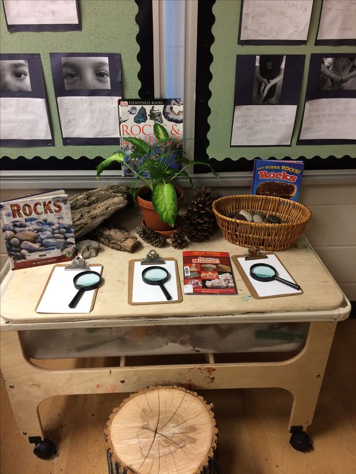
From the viewpoint of this photo, the child's handwritten paper at [263, 125] is 1.83 metres away.
From the viewpoint of this photo, the clipboard at [250, 281] is 1.60 metres away.
From the viewpoint of this photo, the wicker basket at [262, 229] is 1.70 metres away.
From the viewpoint of this photo, the tree stump slice at [162, 434] is 1.46 metres away.
From the viewpoint of this photo, the surface at [53, 207] is 1.61 metres away.
